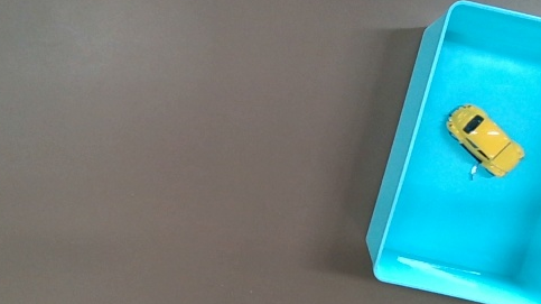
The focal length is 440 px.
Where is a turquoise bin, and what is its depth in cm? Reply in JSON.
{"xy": [512, 241], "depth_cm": 59.2}
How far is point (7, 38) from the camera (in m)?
0.584
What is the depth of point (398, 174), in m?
0.503
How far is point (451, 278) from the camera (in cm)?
55.1
